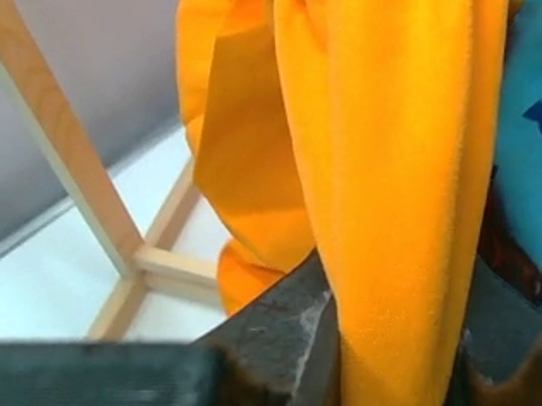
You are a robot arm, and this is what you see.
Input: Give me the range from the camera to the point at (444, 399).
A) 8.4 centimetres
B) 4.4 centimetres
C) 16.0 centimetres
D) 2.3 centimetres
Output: A) 8.4 centimetres
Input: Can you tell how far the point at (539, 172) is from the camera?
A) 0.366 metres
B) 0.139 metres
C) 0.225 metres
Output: B) 0.139 metres
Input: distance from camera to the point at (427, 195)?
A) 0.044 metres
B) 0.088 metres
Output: B) 0.088 metres
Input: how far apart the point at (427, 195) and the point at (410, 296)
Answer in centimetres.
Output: 1.2 centimetres
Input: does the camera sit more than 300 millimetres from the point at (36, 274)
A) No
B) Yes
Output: B) Yes
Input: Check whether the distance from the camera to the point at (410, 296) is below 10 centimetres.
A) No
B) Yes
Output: B) Yes
